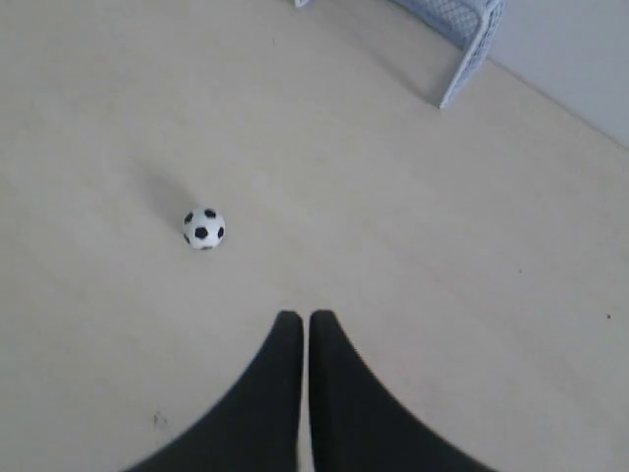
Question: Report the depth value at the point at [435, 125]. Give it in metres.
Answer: 0.499 m

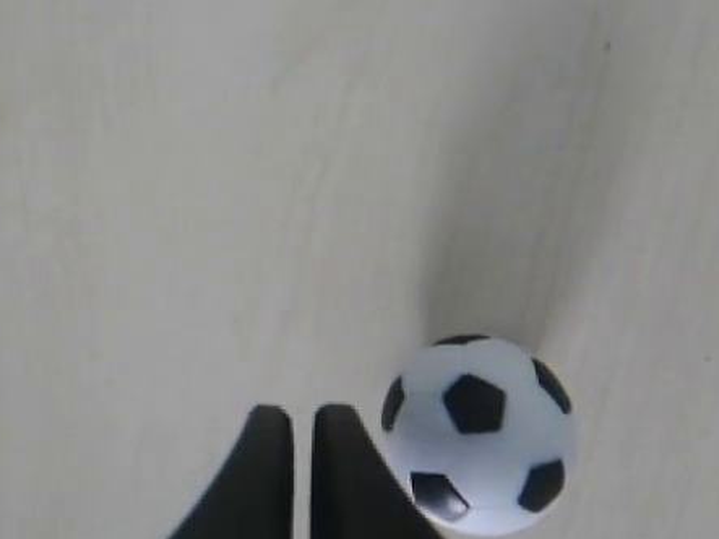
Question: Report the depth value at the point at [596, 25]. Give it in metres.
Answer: 0.152 m

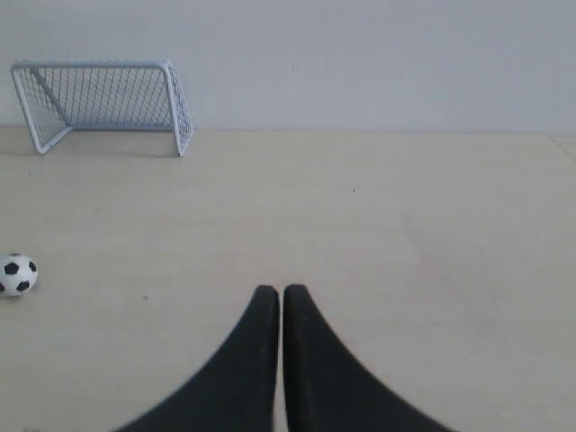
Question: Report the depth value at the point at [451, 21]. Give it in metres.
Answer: 0.584 m

